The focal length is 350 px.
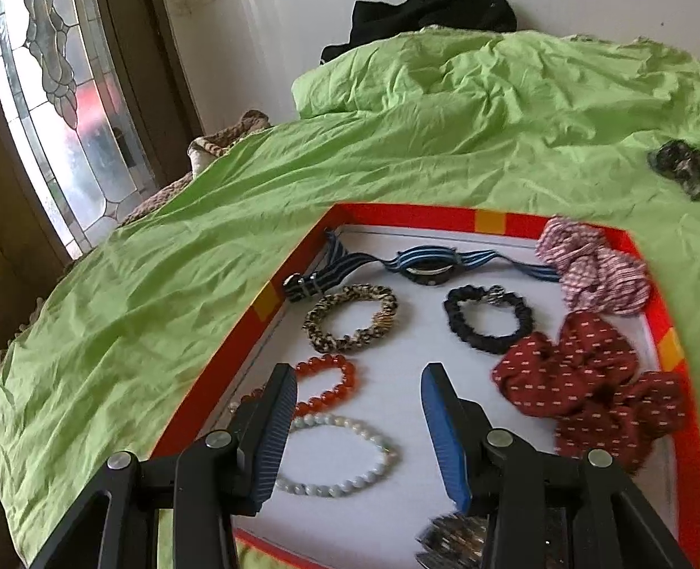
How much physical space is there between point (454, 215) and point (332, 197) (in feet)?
0.51

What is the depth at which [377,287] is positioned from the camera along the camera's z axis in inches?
9.35

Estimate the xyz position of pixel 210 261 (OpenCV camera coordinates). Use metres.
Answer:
(-0.133, -0.021, 0.312)

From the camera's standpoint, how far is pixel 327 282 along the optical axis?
254 mm

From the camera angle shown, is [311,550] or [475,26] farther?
[475,26]

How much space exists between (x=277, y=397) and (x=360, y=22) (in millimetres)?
763

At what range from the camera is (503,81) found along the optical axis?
0.42 meters

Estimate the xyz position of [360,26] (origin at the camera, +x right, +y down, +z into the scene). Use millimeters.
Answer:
(19, -544, 581)

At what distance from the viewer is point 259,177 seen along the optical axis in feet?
1.53

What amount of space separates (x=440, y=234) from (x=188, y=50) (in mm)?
1099

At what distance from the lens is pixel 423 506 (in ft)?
0.43

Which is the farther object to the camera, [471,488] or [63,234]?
[63,234]

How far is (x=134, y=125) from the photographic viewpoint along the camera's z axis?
2.608 feet

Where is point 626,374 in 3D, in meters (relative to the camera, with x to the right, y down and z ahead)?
(0.137, 0.046, 0.128)

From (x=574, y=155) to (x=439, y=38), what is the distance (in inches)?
12.40

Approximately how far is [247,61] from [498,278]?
1011 mm

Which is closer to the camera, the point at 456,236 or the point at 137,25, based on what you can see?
the point at 456,236

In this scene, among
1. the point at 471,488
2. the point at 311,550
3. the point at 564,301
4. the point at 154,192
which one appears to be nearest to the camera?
the point at 471,488

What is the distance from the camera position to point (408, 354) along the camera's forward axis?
7.92 inches

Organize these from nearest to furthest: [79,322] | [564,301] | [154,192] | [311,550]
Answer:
[311,550]
[564,301]
[79,322]
[154,192]

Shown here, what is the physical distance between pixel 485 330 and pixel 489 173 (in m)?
0.26

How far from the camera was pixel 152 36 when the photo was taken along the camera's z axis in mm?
743

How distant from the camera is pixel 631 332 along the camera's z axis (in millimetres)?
173
